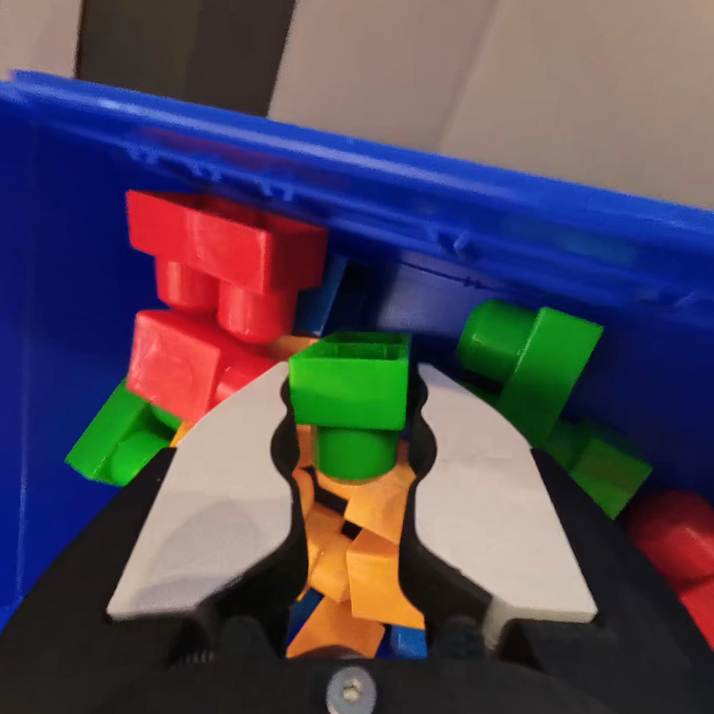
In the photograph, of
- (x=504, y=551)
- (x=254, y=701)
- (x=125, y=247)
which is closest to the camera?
(x=254, y=701)

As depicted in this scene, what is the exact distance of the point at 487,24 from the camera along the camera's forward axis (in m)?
0.163

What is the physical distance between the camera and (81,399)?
7.20 inches

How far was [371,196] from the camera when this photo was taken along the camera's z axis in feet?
0.308

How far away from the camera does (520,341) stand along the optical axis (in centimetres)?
13.9

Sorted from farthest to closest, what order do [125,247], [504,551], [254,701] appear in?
[125,247] > [504,551] > [254,701]

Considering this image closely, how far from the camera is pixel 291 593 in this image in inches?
2.75

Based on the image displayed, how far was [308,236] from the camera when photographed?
13.9 cm

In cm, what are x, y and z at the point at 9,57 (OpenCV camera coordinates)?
(-19.0, -16.1, 24.9)

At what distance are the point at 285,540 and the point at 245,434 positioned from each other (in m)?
0.032

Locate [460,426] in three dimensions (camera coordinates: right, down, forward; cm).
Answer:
(2.5, 1.7, 9.8)

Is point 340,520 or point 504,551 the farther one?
point 340,520

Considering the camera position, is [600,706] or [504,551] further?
[504,551]

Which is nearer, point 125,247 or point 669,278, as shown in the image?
point 669,278

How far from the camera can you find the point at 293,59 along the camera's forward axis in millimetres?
190

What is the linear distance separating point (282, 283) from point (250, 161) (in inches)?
1.60

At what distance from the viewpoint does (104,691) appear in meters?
0.048

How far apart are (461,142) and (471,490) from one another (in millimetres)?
141

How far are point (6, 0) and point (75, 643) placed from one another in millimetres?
331

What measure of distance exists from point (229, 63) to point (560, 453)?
213 millimetres

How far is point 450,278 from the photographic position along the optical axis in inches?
6.70

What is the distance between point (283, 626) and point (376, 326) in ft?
0.438

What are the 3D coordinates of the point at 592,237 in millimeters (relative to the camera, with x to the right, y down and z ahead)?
(40, -19, 73)
